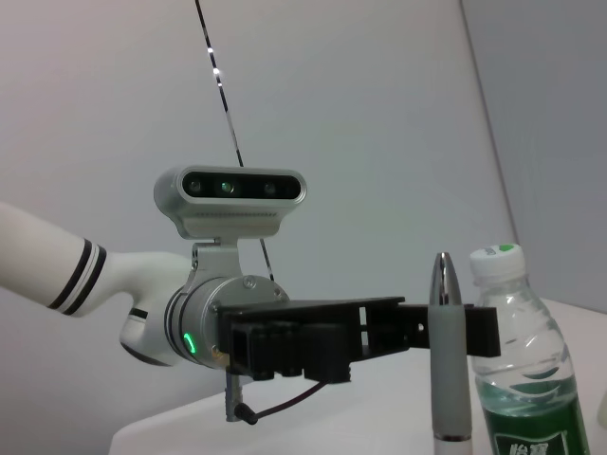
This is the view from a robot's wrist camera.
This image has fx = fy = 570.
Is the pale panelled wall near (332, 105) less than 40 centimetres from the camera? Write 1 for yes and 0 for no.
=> 0
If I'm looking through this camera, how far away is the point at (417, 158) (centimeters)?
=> approximately 82 centimetres
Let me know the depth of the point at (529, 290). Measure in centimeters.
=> approximately 36 centimetres
